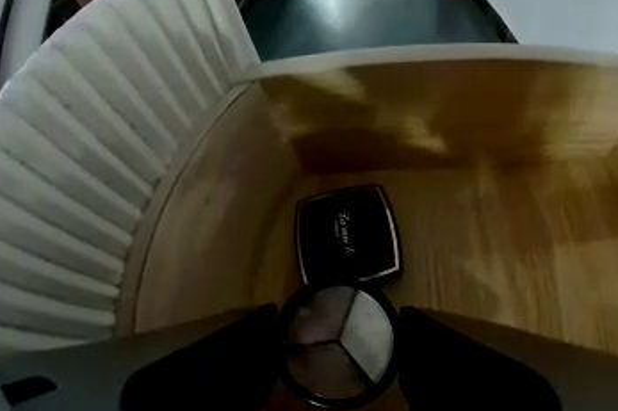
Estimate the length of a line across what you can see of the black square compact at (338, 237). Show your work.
Real span ≈ 6.6 cm
Edges: (295, 243), (396, 230)
Span in pixels = √((396 − 295)² + (243 − 230)²) = 102 px
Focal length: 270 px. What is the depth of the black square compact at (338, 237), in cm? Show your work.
Distance = focal length × real span / span in pixels = 270 × 6.6 / 102 = 17.5 cm
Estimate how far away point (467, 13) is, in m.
1.241
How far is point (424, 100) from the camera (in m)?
0.142
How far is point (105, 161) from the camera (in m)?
0.085
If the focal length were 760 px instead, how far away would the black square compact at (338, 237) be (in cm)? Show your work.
Distance = focal length × real span / span in pixels = 760 × 6.6 / 102 = 49.2 cm
